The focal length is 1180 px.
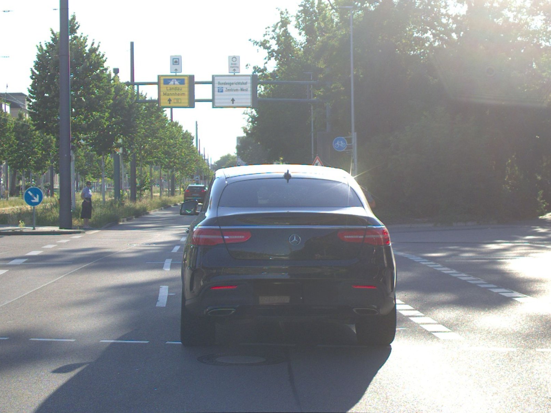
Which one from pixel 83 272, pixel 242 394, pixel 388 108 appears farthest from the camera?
pixel 388 108

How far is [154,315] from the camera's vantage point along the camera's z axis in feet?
45.7

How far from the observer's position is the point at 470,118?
45048 mm

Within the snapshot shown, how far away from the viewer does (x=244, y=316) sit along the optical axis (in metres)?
9.91

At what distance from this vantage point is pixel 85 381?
9.28m

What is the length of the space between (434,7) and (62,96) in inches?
925

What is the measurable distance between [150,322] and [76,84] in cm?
2780

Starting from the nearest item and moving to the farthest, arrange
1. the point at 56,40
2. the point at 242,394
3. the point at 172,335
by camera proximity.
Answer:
the point at 242,394 → the point at 172,335 → the point at 56,40

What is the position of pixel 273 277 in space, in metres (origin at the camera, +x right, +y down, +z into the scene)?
(-0.01, 0.59, 9.82)

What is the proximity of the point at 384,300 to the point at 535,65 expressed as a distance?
156ft

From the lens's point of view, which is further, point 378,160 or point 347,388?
point 378,160

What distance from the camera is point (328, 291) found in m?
9.86

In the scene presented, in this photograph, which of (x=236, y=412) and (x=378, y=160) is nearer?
(x=236, y=412)

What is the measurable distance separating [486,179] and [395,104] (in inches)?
299

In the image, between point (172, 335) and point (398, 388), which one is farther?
point (172, 335)

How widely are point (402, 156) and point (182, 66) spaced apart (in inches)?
770

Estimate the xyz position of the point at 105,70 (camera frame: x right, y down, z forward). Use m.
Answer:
(-6.59, -5.24, 45.70)

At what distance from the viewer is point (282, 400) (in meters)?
8.61

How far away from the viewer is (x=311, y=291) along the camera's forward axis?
9.91 metres

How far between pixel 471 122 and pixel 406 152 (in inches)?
107

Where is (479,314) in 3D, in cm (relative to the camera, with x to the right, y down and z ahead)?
(244, 128, 1413)

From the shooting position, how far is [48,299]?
51.5ft

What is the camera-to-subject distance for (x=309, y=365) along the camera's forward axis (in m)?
10.2
